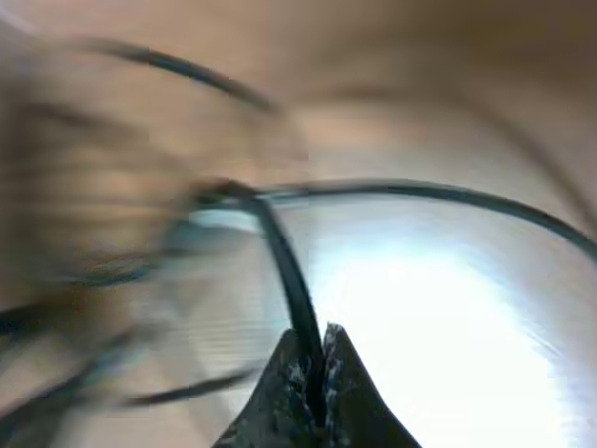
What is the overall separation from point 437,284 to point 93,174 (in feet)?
0.576

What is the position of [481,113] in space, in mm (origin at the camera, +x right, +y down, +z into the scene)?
(66, -40, 143)

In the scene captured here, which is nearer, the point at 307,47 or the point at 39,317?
the point at 307,47

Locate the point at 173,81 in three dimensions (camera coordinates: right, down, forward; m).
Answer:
(-0.056, -0.064, 0.182)

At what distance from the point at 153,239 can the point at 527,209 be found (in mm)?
169

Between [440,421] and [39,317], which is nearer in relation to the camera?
[440,421]

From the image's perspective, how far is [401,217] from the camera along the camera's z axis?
0.530ft

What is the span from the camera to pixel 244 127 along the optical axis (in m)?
0.175

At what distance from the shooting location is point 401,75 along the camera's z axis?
0.150 m

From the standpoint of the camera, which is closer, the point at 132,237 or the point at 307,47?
the point at 307,47

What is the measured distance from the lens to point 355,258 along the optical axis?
172mm

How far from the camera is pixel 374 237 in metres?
0.167

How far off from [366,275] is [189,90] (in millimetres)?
113

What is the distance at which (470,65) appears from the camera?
14.1 centimetres

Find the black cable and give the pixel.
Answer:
(289, 280)

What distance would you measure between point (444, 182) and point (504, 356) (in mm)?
75

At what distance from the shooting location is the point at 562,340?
152 mm

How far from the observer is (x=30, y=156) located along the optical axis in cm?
22.0
